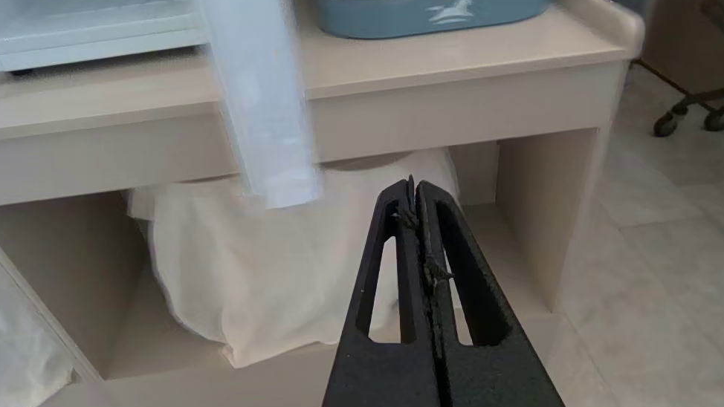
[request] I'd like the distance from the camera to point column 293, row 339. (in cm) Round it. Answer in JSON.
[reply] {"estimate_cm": 84}
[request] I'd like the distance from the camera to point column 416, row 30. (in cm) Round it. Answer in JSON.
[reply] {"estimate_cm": 64}
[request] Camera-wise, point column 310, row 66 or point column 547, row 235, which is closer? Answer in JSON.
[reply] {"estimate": "point column 310, row 66"}
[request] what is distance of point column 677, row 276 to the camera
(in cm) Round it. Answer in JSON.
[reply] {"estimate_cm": 137}
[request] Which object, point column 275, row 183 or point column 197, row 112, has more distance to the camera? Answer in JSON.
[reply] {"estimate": "point column 197, row 112"}
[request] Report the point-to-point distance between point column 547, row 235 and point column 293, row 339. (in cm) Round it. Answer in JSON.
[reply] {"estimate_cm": 48}
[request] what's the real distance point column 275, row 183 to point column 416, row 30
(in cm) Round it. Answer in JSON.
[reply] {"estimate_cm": 40}
